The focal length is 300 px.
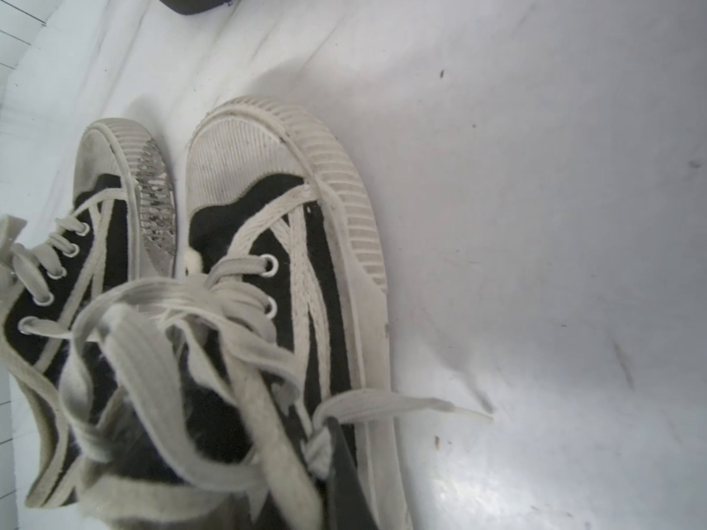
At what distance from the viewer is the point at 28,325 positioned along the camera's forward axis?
13.5cm

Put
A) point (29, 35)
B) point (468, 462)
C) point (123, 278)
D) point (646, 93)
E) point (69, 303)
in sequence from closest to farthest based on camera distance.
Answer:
point (646, 93) < point (468, 462) < point (69, 303) < point (123, 278) < point (29, 35)

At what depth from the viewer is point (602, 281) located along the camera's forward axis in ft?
0.356

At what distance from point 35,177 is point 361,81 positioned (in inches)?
18.36

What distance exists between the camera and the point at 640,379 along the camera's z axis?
0.106 metres

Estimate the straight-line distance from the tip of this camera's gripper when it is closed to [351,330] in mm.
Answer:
37

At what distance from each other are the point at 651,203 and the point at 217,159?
16.9 centimetres

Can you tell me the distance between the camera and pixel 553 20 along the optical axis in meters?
0.111

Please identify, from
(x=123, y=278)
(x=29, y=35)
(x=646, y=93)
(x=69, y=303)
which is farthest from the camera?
(x=29, y=35)

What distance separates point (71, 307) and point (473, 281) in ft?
0.690

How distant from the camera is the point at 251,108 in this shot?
13.2 centimetres

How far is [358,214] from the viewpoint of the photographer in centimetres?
12.3

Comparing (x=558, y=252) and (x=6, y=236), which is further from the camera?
(x=6, y=236)

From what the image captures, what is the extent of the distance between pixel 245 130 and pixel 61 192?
0.330m

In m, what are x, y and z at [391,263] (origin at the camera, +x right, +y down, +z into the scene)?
(0.016, 0.000, 0.137)

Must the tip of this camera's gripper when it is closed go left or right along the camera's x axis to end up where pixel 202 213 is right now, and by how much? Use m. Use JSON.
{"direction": "left", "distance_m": 0.072}

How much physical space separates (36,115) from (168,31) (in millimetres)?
302

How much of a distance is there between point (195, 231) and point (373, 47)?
0.123 meters

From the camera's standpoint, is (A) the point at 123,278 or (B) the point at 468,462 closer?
(B) the point at 468,462

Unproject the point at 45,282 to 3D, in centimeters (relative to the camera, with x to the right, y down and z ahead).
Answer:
(-17.0, 0.9, 14.4)

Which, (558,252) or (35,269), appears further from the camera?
(35,269)

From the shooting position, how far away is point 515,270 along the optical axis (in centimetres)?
11.8

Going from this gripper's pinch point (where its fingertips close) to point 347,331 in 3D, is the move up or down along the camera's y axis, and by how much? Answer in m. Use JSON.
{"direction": "up", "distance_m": 0.026}

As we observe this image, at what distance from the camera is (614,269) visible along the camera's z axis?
10.7cm

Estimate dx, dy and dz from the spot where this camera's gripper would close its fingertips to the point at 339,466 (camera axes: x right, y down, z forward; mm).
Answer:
(8, -5, -22)

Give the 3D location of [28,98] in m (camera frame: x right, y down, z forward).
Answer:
(-0.439, -0.210, 0.346)

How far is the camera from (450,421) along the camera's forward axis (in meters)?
0.130
